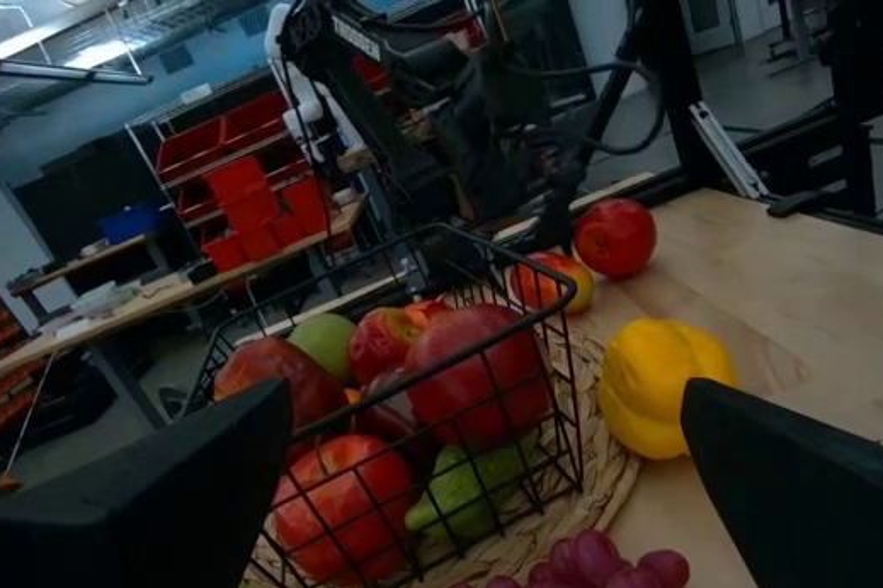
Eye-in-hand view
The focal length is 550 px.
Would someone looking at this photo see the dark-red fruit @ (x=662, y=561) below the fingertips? Yes.
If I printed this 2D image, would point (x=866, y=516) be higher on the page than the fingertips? No.
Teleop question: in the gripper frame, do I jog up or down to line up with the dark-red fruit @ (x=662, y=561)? It's down in the gripper's frame.
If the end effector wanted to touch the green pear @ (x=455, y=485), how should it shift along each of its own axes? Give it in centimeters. Shift 0.8 cm left, 14.0 cm down and 15.9 cm forward.
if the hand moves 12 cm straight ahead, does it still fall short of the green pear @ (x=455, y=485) Yes.
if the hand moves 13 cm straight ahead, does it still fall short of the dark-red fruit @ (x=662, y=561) No.
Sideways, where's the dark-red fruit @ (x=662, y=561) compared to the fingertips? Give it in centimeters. Something like 8.1 cm right.
